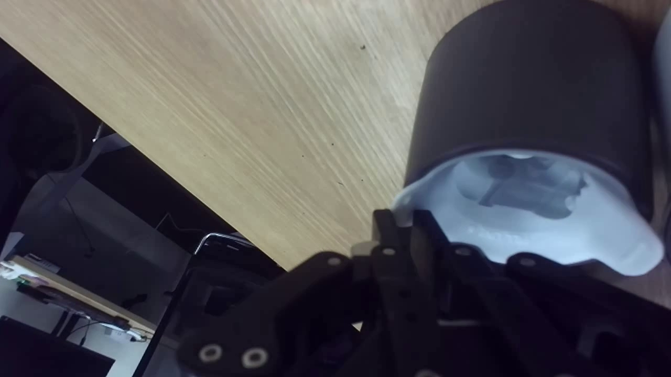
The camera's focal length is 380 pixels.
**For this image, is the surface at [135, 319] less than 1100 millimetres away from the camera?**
Nope.

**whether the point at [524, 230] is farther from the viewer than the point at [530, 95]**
Yep.

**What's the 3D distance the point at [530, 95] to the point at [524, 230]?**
I'd say 66 millimetres.

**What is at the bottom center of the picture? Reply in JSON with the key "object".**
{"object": "black robot gripper"}

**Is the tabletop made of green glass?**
No, it looks like light wood.

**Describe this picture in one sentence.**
A black gripper reaches toward a dark, rounded object with a pale, glossy, flared part, on a light wooden surface, with a dim, cluttered room off to the left.

